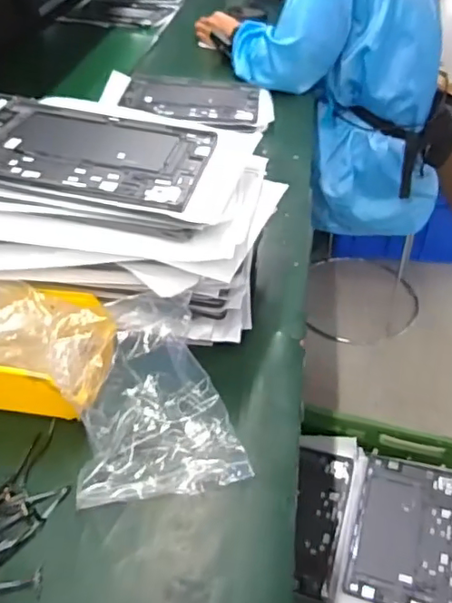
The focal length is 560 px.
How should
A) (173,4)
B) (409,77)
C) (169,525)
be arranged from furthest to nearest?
(173,4) > (409,77) > (169,525)

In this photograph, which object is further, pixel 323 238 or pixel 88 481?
pixel 323 238

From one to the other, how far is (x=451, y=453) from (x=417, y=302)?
25.34 inches

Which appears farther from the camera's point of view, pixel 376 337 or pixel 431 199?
pixel 376 337

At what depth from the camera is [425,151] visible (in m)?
1.213

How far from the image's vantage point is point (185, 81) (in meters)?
1.114

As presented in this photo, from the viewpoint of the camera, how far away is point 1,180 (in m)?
0.534

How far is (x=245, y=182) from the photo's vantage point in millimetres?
605

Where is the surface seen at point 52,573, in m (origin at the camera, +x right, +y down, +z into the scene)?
(-0.128, 0.199, 0.438)

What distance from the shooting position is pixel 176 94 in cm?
106.1

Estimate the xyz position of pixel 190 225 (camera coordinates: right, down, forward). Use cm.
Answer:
(-3.3, -7.2, 52.1)

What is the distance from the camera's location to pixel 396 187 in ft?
4.047

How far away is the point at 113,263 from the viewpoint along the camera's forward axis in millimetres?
544

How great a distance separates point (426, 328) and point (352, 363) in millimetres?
273

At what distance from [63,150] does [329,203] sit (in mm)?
771

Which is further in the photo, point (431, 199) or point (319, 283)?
point (319, 283)

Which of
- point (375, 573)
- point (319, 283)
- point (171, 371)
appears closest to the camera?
point (171, 371)

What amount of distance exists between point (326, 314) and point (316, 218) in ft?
1.569

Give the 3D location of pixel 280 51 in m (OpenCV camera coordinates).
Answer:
(0.105, -0.478, 1.032)

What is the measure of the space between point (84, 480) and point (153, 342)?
0.412ft

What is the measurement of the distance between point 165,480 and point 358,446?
718mm

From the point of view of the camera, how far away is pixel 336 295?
1712mm

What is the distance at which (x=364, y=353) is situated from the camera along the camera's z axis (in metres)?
1.487
